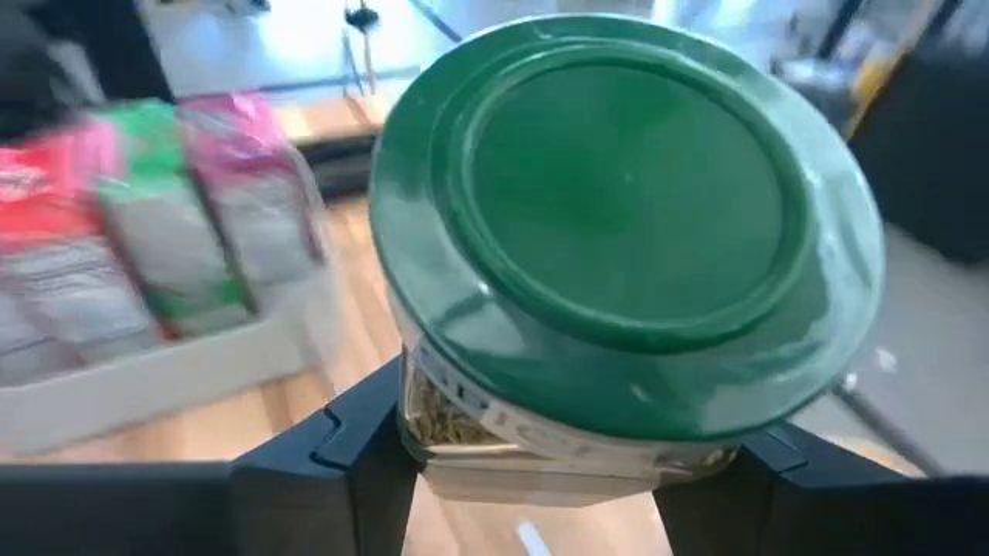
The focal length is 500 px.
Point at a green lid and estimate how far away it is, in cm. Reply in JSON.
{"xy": [620, 264], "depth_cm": 5.6}
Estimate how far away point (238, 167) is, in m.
0.243
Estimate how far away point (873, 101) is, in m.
1.701
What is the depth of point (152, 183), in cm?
22.8
